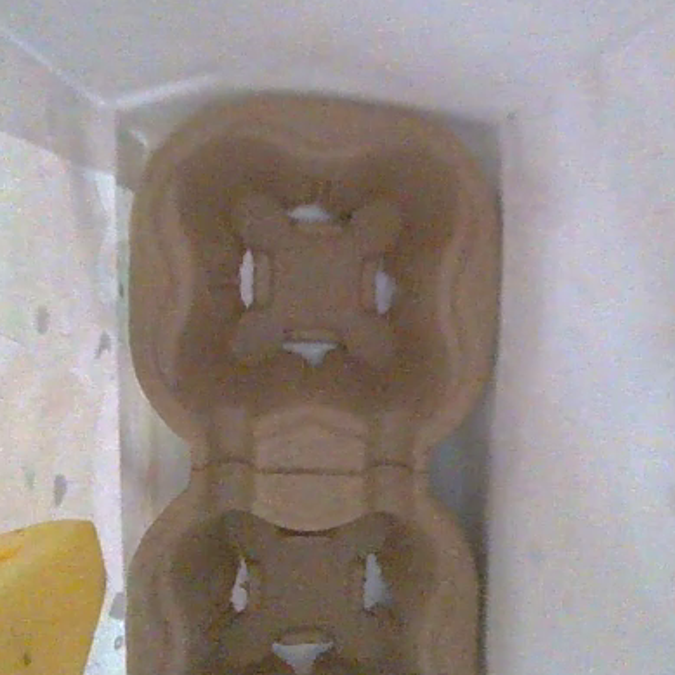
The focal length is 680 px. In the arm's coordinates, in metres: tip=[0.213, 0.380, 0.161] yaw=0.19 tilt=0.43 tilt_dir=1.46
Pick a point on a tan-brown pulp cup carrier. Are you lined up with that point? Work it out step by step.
Tan-brown pulp cup carrier: at (309, 450)
Going straight down, the gripper lands at: (341, 409)
Offset right in the image ≈ -0.008 m
Offset up in the image ≈ -0.011 m
Image right, in the arm's axes = (cos(yaw), sin(yaw)) = (cos(0.19), sin(0.19)) = (0.982, 0.189)
Image up, in the arm's axes = (-sin(yaw), cos(yaw)) = (-0.189, 0.982)
Move = offset right * image right + offset up * image up = -0.008 * (0.982, 0.189) + (-0.011) * (-0.189, 0.982) = (-0.006, -0.012) m
Target = tip + move = (0.213, 0.380) + (-0.006, -0.012) = (0.207, 0.368) m
Distance to move = sqrt((-0.006)^2 + (-0.012)^2) = 0.013 m
Lined up (within 0.02 m)? 0.013 < 0.02, so yes
